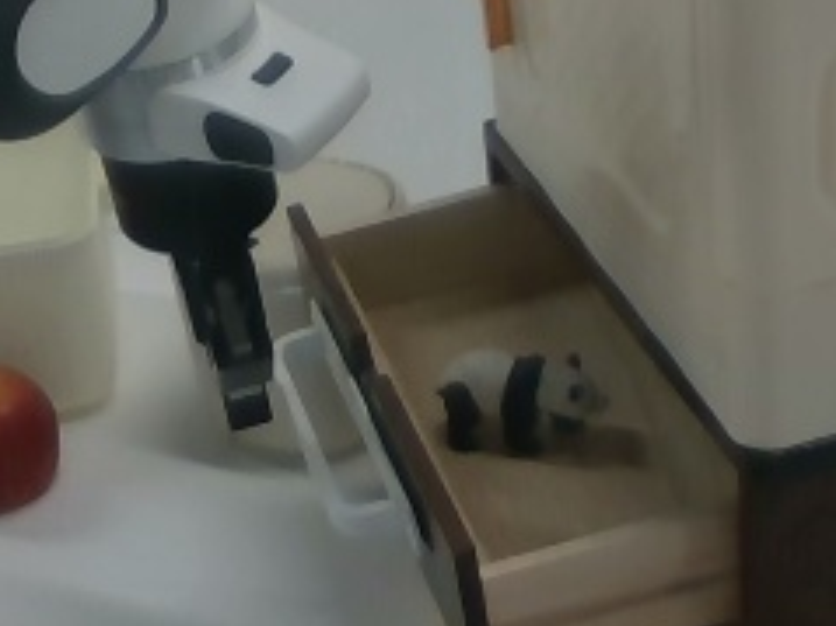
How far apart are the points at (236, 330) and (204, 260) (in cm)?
3.4
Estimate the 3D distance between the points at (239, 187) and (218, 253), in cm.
3.2
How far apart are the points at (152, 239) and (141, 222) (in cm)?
0.9
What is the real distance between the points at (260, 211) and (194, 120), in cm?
7.7
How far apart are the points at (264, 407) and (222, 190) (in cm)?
14.4
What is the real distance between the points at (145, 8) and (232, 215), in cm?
13.5
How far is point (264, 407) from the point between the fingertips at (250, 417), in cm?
2.1
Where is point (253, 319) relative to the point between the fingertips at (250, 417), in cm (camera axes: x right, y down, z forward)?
0.4, -4.6, -5.6
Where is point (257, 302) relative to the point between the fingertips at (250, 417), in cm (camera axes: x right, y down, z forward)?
0.6, -5.4, -6.3
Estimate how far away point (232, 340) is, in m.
0.945
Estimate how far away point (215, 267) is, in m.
0.942
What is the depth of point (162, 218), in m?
0.925
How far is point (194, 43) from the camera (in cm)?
86.7
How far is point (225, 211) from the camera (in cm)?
92.7
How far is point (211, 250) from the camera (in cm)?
93.5
